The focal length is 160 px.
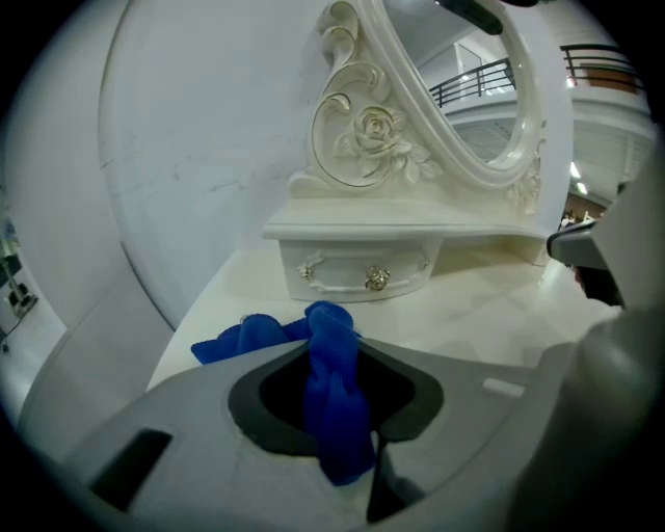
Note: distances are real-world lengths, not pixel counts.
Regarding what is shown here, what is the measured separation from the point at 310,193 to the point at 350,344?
202 mm

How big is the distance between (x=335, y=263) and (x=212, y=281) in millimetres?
197

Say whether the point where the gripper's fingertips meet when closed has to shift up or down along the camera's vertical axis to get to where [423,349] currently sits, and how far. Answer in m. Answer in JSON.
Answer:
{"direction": "down", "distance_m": 0.025}

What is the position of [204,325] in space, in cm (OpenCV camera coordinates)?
(-14.3, 6.8, 13.9)

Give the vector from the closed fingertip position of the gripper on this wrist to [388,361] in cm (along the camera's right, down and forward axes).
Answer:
(2.1, -0.4, -3.9)

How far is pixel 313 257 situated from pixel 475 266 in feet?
0.976

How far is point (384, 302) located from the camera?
172 mm

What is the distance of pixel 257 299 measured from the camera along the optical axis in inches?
6.93

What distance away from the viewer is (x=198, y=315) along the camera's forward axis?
150 millimetres

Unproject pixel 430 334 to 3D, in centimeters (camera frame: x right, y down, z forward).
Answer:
(9.9, 7.0, 13.4)

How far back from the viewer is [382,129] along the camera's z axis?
0.162 meters

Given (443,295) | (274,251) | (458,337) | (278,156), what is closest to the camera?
(458,337)

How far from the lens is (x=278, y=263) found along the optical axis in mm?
242

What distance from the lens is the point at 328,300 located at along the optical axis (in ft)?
0.553

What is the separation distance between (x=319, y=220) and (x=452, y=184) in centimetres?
27.9

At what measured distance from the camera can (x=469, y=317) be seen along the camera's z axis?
0.471 ft

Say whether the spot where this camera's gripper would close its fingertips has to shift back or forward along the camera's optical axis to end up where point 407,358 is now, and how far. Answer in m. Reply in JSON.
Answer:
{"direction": "back", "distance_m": 0.040}

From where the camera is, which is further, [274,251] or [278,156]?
[274,251]

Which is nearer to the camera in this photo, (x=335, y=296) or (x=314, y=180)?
(x=335, y=296)

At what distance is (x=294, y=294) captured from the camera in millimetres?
172

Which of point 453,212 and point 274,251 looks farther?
point 274,251

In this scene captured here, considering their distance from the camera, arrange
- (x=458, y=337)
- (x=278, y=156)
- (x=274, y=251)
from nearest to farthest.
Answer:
(x=458, y=337)
(x=278, y=156)
(x=274, y=251)

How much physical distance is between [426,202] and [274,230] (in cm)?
26.1

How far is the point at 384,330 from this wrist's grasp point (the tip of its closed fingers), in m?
0.055

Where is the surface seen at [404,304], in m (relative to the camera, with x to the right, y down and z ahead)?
(0.084, 0.047, 0.169)

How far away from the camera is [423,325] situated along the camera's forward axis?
14.3cm

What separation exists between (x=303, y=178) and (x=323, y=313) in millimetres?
189
